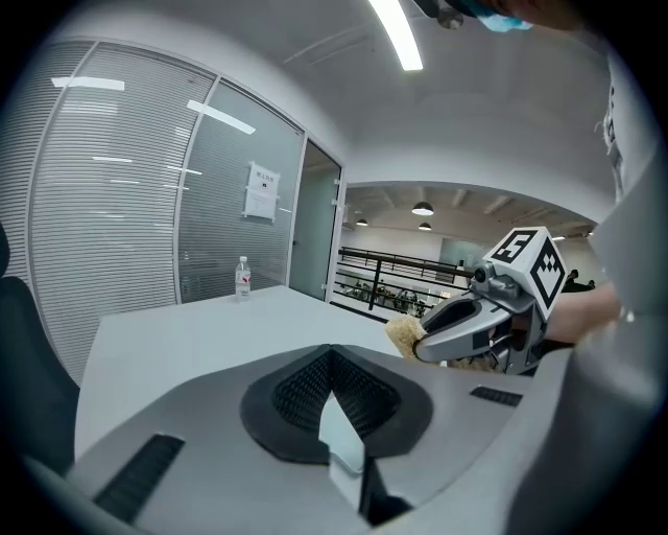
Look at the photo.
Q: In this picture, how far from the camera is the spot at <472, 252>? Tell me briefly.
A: Somewhere near 276 cm.
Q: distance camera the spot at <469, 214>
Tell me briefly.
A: Estimated at 265 cm.
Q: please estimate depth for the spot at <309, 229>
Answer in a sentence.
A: It's about 225 cm away.
